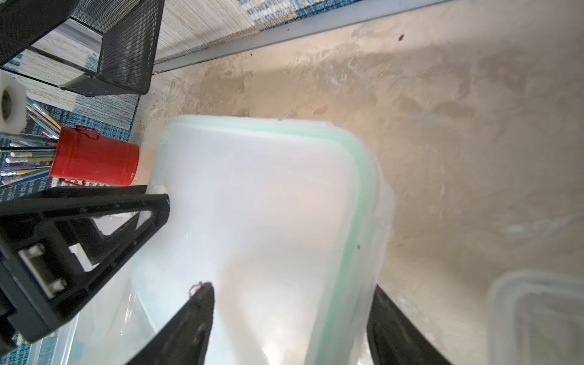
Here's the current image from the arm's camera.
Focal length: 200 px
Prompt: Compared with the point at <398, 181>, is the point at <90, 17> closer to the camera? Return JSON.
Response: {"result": false}

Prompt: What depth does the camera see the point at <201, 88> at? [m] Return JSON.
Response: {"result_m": 0.315}

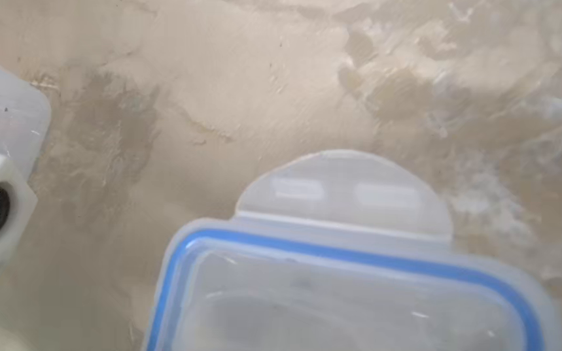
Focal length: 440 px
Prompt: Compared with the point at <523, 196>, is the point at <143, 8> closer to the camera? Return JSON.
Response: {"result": false}

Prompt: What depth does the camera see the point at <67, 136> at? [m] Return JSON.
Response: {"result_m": 0.242}

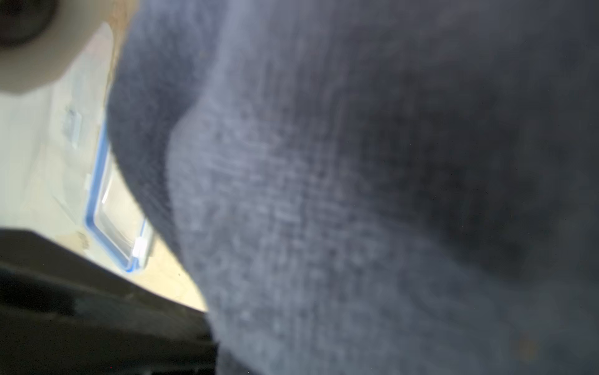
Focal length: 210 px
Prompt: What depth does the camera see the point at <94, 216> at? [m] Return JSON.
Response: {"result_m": 0.213}

